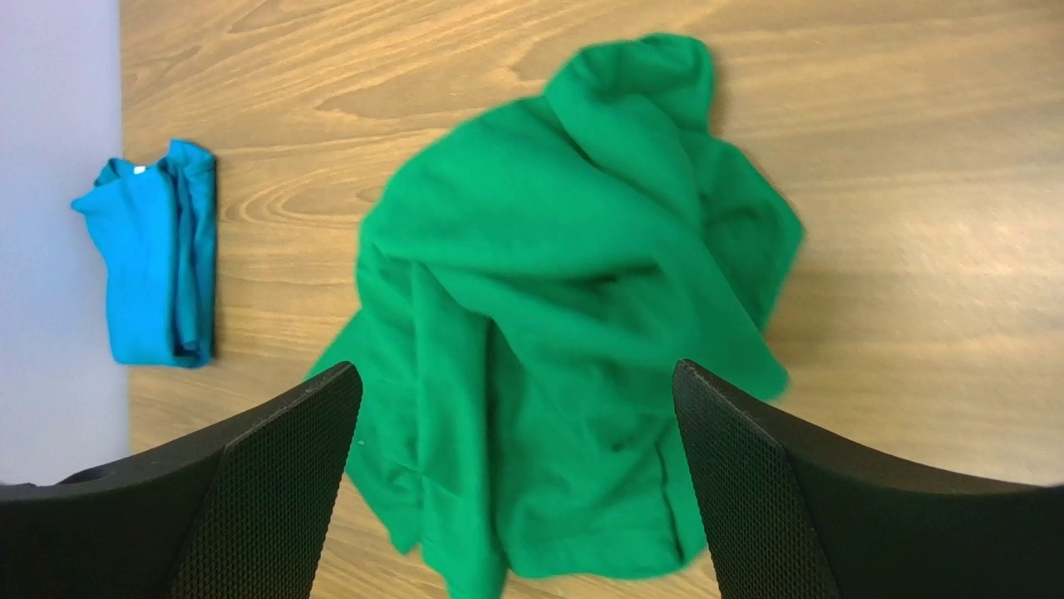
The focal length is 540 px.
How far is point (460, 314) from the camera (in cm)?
28.5
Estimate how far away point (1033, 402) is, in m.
0.21
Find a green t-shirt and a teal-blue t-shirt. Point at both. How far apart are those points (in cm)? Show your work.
Green t-shirt: at (562, 312), depth ~ 23.7 cm
Teal-blue t-shirt: at (150, 256), depth ~ 51.7 cm
Gap in the image plane ~ 38.3 cm
Depth gap = 51.7 - 23.7 = 28.0 cm
Total distance = sqrt(gap in the image plane**2 + depth gap**2) = sqrt(38.3**2 + 28.0**2) = 47.4 cm
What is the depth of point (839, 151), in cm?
24.4
